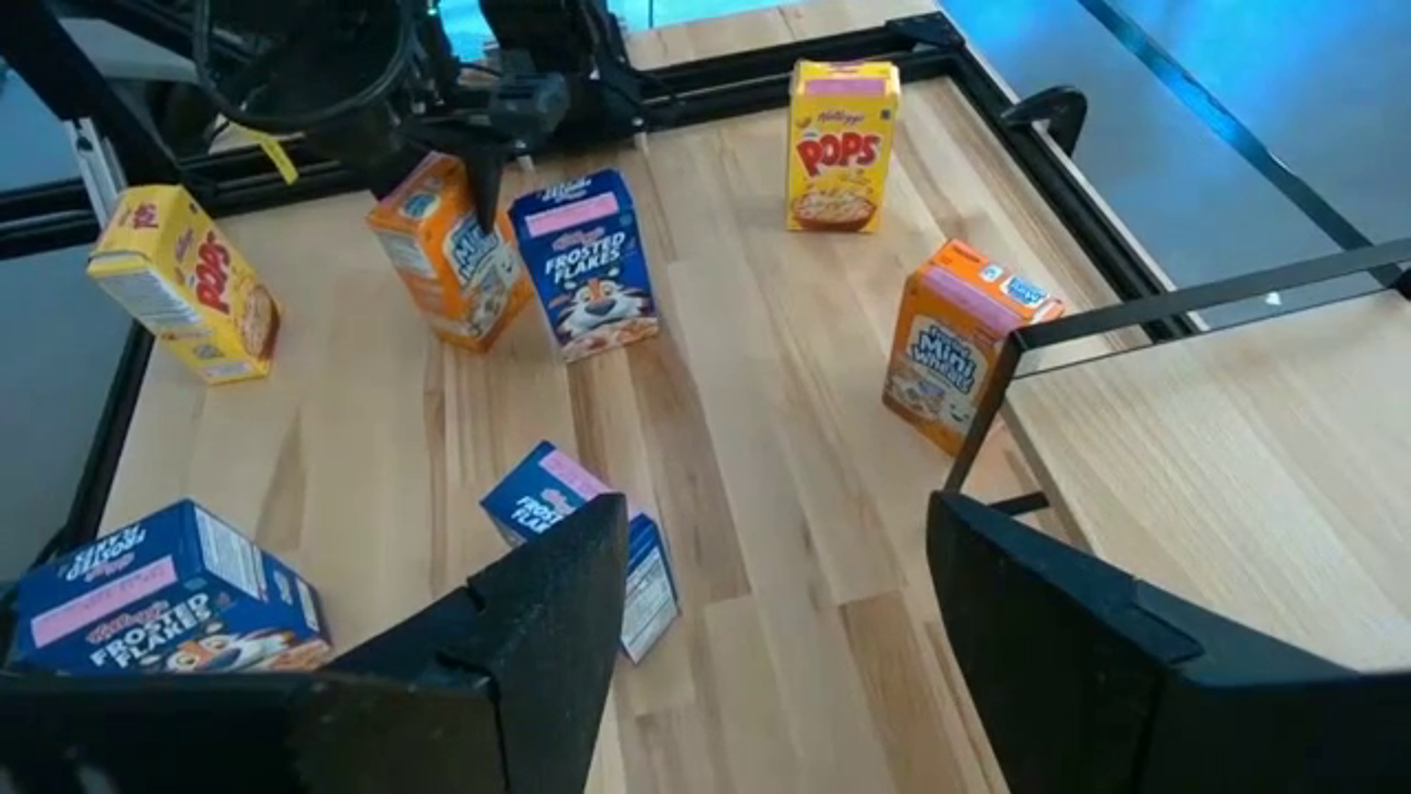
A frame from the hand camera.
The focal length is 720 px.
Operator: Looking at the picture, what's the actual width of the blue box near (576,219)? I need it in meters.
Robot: 0.072 m
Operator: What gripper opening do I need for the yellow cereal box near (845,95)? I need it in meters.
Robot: 0.072 m
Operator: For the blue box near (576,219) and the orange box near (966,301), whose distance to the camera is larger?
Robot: The blue box
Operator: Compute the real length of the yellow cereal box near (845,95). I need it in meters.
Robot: 0.126 m
